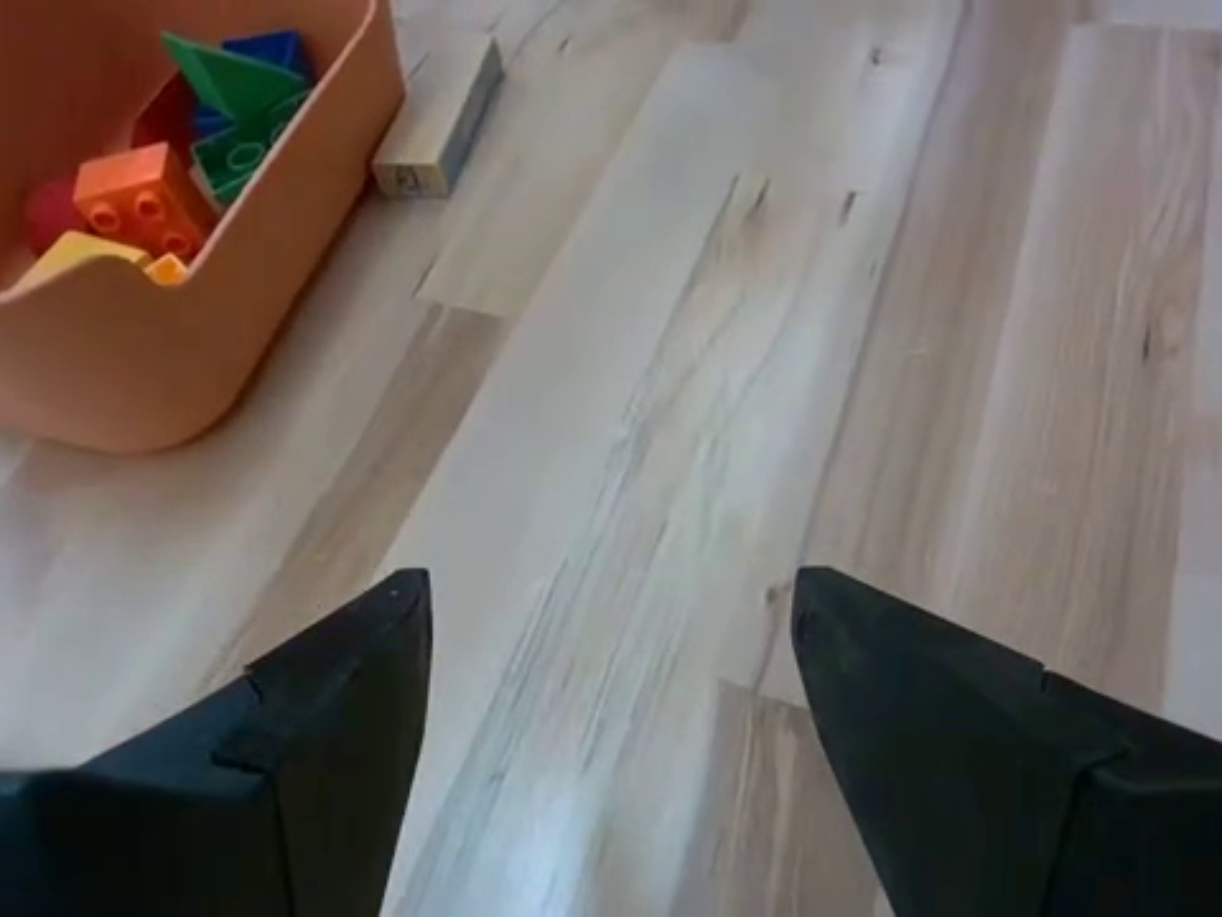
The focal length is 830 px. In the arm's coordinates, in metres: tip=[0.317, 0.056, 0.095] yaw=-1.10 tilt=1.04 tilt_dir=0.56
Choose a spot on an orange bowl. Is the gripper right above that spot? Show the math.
Orange bowl: pixel (21, 233)
Going straight down, the gripper lands at: (648, 803)
Error right in the picture ≈ -0.207 m
Error up in the picture ≈ 0.201 m
Picture right, in the arm's axes = (cos(yaw), sin(yaw)) = (cos(-1.10), sin(-1.10)) = (0.454, -0.891)
Picture up, in the arm's axes = (-sin(yaw), cos(yaw)) = (0.891, 0.454)
Move = error right · picture right + error up · picture up = -0.207 · (0.454, -0.891) + 0.201 · (0.891, 0.454) = (0.085, 0.276) m
Target = tip + move = (0.317, 0.056) + (0.085, 0.276) = (0.402, 0.332) m
Distance to move = √(0.085² + 0.276²) = 0.289 m
Lined up (within 0.02 m)? 0.289 ≥ 0.02, so no
